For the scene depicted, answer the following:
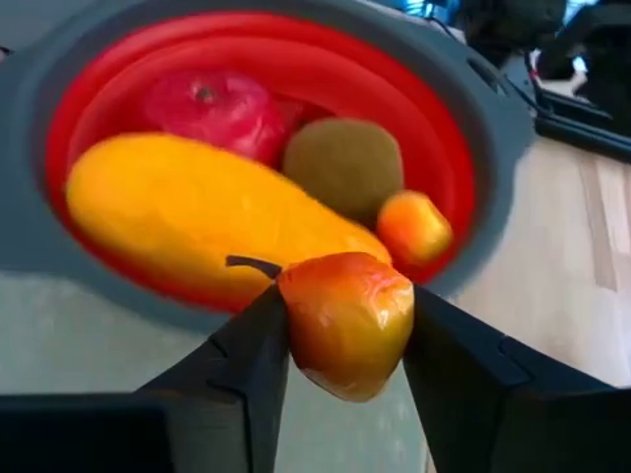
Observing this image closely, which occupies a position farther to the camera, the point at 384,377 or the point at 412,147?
the point at 412,147

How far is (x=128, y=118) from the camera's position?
18.7 centimetres

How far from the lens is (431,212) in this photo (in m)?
0.158

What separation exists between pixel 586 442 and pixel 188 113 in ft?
0.548

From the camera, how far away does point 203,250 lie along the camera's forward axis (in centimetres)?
13.1

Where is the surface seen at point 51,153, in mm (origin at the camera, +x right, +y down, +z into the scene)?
(-99, -31, 159)

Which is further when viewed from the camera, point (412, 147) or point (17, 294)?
point (17, 294)

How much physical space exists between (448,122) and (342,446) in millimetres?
236

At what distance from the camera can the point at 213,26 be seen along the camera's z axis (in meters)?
0.224

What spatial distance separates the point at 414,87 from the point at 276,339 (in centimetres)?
18.5

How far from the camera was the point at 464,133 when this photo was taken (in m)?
0.204

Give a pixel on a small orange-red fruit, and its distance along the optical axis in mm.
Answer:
(346, 326), 85 mm

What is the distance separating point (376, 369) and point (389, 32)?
0.196 meters

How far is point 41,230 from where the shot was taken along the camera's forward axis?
0.126 meters

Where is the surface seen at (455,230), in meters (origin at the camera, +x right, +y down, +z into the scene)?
(0.055, -0.002, 0.170)

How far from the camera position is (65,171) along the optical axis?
162 mm

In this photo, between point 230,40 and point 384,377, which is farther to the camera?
point 230,40

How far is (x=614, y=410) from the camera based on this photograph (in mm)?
43
